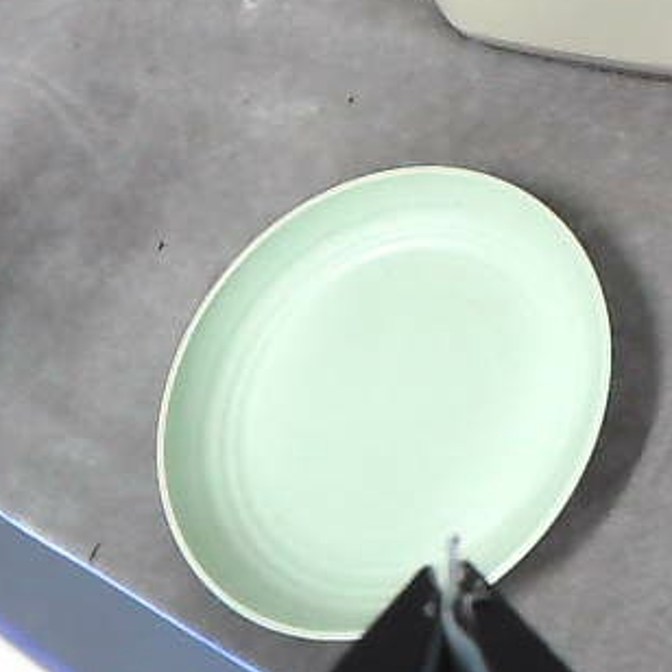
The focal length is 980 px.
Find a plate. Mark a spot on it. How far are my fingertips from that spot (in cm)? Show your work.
Where the fingertips would meet: pixel (448, 590), depth: about 13.4 cm
Plate: pixel (385, 387), depth: about 40.8 cm
Ahead = object depth - fingertip depth = 40.8 - 13.4 = 27.4 cm
Right of the fingertips: about -2.7 cm
Down from the fingertips: about -3.1 cm
Total distance = sqrt(ahead^2 + right^2 + down^2) = sqrt(27.4^2 + (-2.7)^2 + (-3.1)^2) = 27.7 cm
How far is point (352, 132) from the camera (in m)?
0.479
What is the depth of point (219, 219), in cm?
49.4
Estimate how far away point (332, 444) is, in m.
0.408
